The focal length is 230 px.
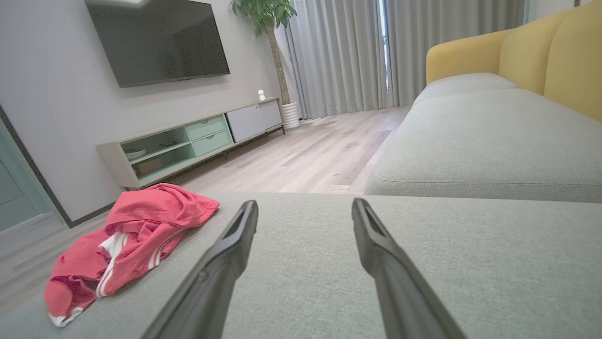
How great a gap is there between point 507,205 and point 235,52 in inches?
126.12

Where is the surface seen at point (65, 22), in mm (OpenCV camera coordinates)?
(-1670, -1180, 1526)

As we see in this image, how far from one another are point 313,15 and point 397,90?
1630 millimetres

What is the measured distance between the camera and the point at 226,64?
8.590 ft

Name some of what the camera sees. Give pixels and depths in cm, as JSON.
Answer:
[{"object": "yellow backrest", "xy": [541, 56], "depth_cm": 105.6}, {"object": "garment", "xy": [136, 226], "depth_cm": 36.9}, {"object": "TV cabinet", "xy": [188, 141], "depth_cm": 204.3}]

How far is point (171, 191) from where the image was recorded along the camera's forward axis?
42.9 cm

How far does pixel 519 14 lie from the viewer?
2.299 m

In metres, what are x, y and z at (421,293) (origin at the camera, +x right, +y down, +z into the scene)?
(0.034, 0.030, 0.065)

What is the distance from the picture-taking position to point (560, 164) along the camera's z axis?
1.315ft

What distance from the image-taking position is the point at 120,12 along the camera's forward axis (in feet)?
5.705

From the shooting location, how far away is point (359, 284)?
22.7 cm

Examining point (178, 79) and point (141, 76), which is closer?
point (141, 76)

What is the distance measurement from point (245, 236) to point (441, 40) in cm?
362.6

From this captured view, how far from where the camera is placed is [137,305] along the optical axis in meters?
0.276

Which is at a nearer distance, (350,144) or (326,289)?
(326,289)

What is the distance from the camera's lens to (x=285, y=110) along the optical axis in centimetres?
325.3

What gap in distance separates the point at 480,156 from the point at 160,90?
249.0cm
